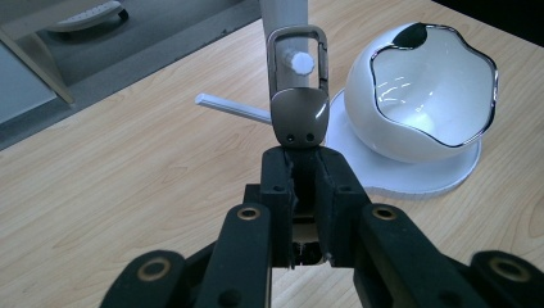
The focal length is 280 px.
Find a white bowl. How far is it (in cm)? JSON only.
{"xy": [424, 80], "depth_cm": 30.0}
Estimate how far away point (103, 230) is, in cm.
29.3
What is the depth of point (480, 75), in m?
0.260
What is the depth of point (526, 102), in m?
0.334
